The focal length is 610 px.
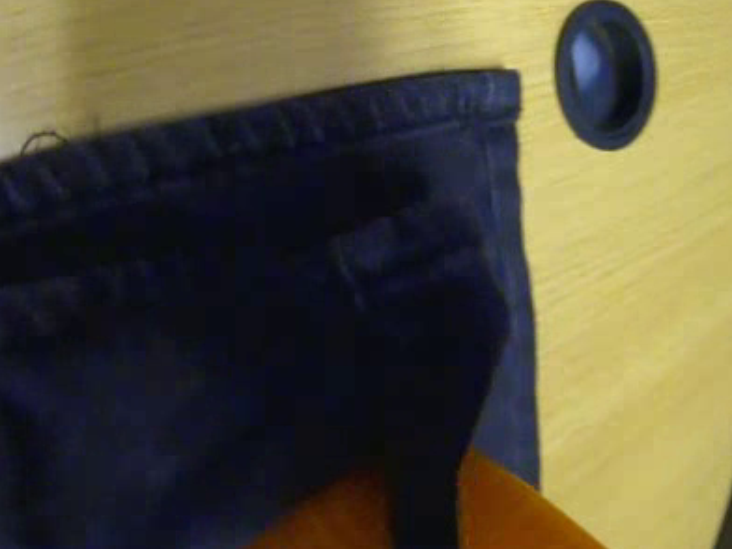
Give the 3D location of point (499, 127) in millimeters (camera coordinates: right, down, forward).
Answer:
(41, -51, 175)

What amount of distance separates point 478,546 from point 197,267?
96 mm

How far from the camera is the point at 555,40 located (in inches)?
7.27

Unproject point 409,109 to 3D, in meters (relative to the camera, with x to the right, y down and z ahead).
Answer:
(0.011, -0.051, 0.157)

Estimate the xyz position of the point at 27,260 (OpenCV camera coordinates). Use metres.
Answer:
(-0.078, -0.001, 0.122)

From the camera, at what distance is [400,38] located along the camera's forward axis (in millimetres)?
157

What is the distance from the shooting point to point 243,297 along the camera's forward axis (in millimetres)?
150

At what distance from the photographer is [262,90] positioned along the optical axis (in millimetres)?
144

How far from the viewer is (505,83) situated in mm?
171

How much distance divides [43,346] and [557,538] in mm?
122

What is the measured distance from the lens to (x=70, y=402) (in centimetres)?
13.1

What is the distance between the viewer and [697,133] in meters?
0.242

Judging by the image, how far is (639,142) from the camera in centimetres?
22.3

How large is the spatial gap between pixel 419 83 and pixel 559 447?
0.614ft

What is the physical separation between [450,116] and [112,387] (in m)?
0.124

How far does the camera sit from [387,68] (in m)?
0.156
